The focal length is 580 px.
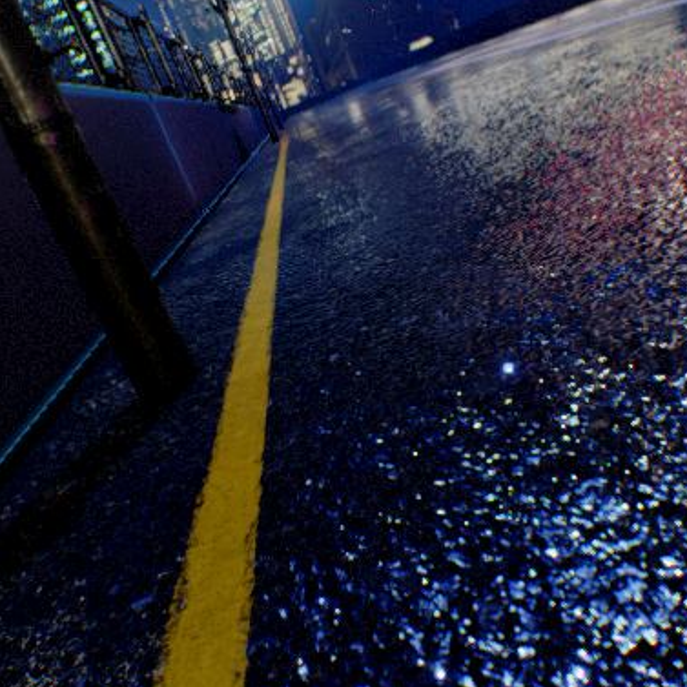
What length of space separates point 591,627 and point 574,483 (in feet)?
0.77

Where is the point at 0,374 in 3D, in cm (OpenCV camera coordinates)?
(-118, 10, 195)

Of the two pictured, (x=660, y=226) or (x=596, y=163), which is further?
(x=596, y=163)

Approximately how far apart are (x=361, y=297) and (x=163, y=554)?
42.8 inches

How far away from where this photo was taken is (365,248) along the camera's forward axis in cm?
252

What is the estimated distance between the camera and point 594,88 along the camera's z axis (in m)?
4.03

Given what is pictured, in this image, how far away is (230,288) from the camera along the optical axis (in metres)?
2.76

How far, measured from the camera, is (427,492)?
3.40 ft

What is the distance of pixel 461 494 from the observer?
100 centimetres

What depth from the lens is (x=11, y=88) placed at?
143 centimetres

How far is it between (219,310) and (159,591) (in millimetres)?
1561

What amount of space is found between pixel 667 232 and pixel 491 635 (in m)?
1.23

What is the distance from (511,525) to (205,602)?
1.62 feet

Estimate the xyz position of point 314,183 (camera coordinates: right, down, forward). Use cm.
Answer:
(-27, -146, 508)

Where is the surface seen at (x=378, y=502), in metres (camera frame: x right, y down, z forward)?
(0.05, 0.26, 1.06)

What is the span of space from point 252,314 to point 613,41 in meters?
6.30

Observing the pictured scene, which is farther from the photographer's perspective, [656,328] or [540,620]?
[656,328]

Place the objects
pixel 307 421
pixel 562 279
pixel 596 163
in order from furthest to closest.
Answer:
pixel 596 163
pixel 562 279
pixel 307 421

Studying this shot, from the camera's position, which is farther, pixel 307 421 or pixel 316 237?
pixel 316 237

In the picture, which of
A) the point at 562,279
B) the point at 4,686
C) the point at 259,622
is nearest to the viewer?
the point at 259,622

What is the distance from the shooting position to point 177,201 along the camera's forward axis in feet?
16.7

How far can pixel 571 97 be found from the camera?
4.06 meters

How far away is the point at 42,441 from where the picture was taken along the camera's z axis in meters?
1.86
